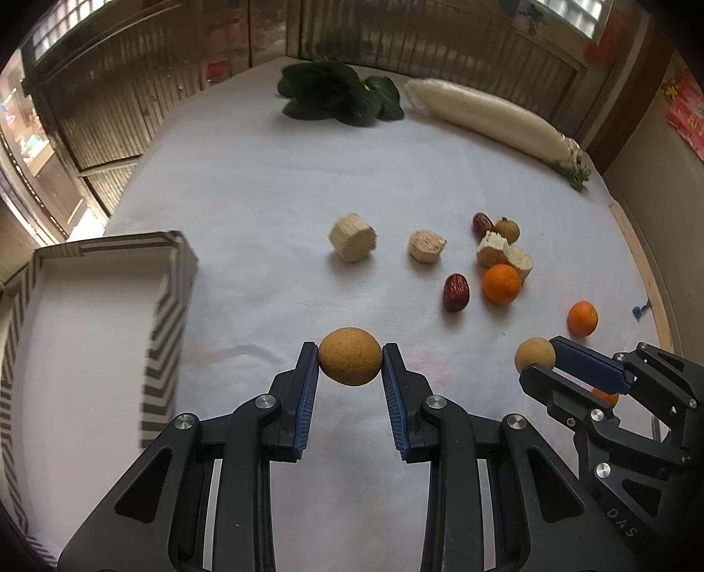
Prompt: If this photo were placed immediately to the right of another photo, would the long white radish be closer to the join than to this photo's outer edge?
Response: no

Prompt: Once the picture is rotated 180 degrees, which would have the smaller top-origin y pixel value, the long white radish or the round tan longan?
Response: the round tan longan

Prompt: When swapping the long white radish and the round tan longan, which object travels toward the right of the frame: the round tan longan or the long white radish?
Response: the round tan longan

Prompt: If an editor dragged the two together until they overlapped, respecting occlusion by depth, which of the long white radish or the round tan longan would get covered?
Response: the long white radish

